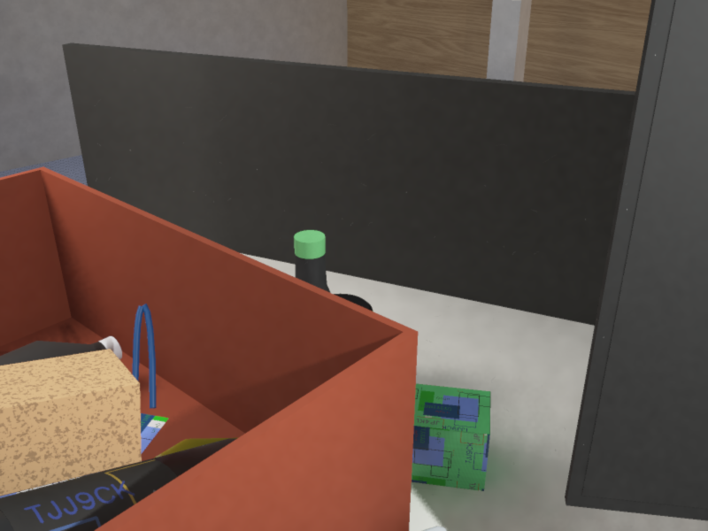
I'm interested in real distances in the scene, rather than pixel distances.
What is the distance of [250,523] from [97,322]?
558 millimetres

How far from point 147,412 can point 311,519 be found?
1.163 feet

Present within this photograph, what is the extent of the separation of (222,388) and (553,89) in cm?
53.3

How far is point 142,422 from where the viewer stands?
79.0 cm

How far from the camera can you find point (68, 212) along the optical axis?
2.905 ft

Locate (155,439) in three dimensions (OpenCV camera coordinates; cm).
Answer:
(-21.4, 18.8, 76.5)

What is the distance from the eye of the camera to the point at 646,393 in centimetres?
43.3

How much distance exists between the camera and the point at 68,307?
3.240ft

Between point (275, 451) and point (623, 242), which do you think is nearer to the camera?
point (623, 242)

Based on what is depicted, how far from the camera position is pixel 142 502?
392 millimetres

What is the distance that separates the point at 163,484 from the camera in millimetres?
481

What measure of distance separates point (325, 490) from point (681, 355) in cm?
26.2

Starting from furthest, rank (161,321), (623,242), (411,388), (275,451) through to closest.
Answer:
(161,321)
(411,388)
(275,451)
(623,242)

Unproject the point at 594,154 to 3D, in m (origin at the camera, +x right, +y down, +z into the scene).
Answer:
(0.300, -0.138, 0.884)

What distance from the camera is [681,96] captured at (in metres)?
0.35

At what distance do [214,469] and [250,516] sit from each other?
0.196 ft

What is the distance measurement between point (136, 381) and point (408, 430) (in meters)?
0.23

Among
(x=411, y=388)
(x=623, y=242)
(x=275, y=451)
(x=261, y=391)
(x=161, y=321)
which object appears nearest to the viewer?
(x=623, y=242)

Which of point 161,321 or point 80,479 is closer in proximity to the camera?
point 80,479

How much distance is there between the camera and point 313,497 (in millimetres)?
510

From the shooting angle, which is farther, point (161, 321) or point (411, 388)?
point (161, 321)

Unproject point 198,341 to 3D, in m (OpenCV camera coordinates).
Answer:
(-0.169, 0.083, 0.773)

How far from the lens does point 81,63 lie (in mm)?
1159
